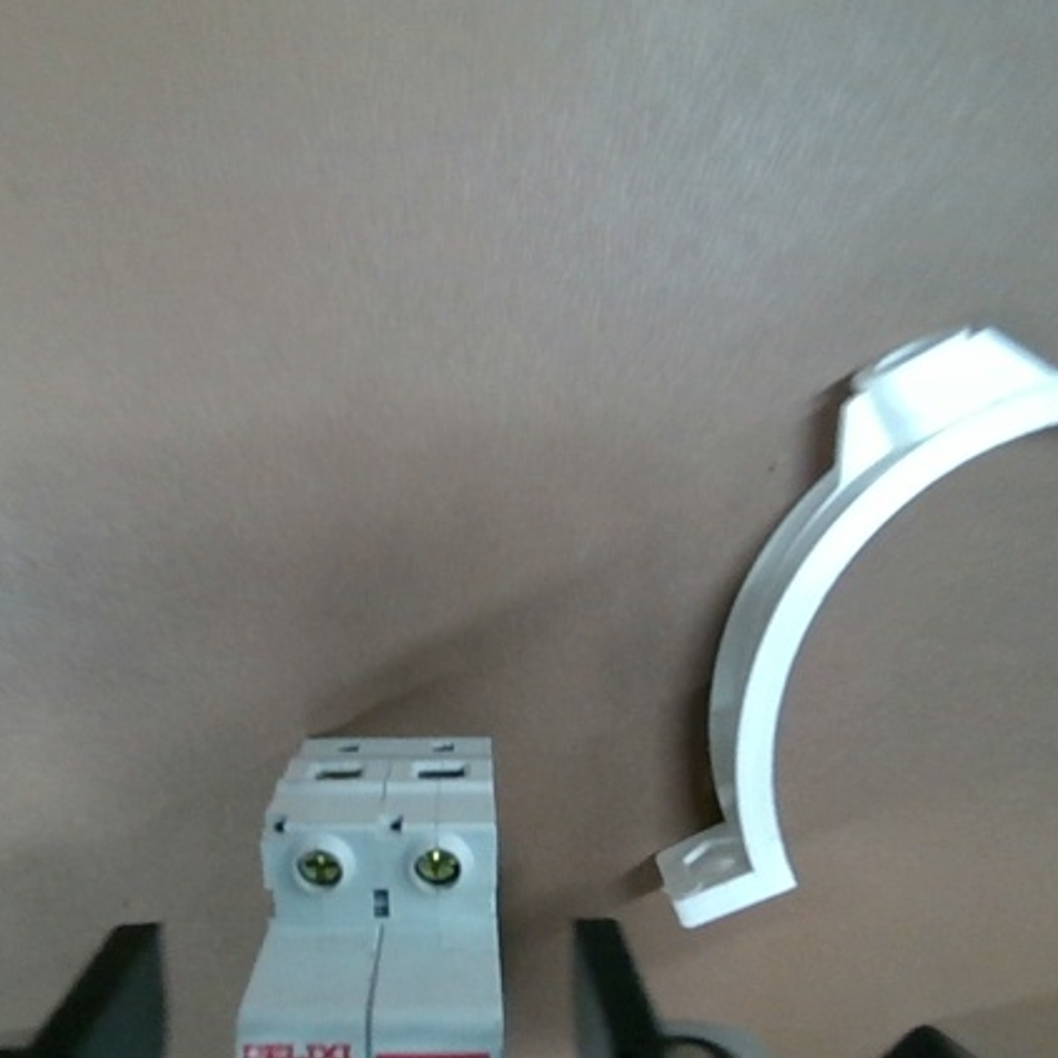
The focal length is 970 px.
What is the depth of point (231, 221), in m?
0.161
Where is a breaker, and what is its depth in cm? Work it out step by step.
Pixel: (377, 1006)
Endpoints: (254, 971), (500, 971)
Span in pixels = 500 - 254 = 246 px
Physical span: about 3.4 cm
Distance = focal length * physical span / span in pixels = 970 * 3.4 / 246 = 13.4 cm
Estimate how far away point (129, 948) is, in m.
0.144
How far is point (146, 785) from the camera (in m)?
0.186
